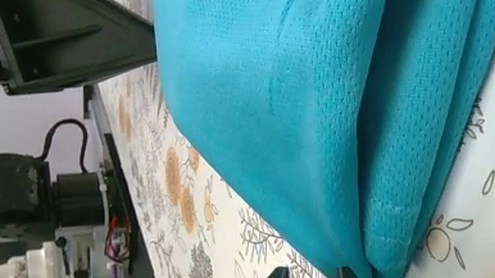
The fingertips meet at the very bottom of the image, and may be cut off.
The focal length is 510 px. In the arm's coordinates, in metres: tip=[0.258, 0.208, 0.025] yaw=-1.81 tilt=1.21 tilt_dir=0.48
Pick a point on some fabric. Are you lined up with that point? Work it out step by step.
Fabric: at (328, 27)
Where the gripper would land if lowered vertically: (350, 271)
Error right in the image: about 0.035 m, ignoring height (the point only appears left of the landing spot because of the viewpoint)
Error up in the image: about 0.062 m
Image right, in the arm's axes = (cos(yaw), sin(yaw)) = (cos(-1.81), sin(-1.81)) = (-0.237, -0.972)
Image up, in the arm's axes = (-sin(yaw), cos(yaw)) = (0.972, -0.237)
Move = error right * image right + error up * image up = 0.035 * (-0.237, -0.972) + 0.062 * (0.972, -0.237) = (0.052, -0.049) m
Target = tip + move = (0.258, 0.208) + (0.052, -0.049) = (0.310, 0.159) m
Distance to move = sqrt(0.052^2 + (-0.049)^2) = 0.071 m
Lined up (within 0.02 m)? 0.071 >= 0.02, so no
